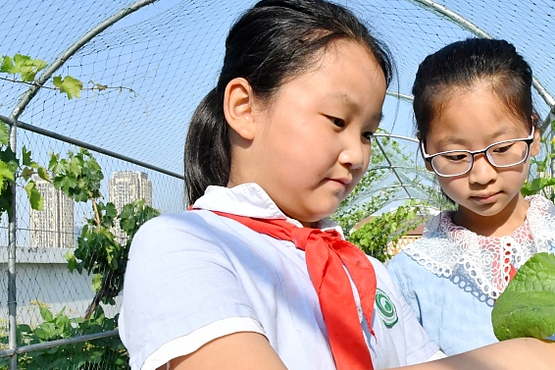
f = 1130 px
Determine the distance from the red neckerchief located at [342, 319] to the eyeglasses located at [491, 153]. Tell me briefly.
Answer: Roughly 0.40 m in a straight line.
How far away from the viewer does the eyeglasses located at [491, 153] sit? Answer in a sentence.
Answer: Its depth is about 1.43 m.
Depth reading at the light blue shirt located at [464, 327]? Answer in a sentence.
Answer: That's 1.48 m.
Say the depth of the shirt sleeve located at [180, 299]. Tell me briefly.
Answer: 1.00 m or so.
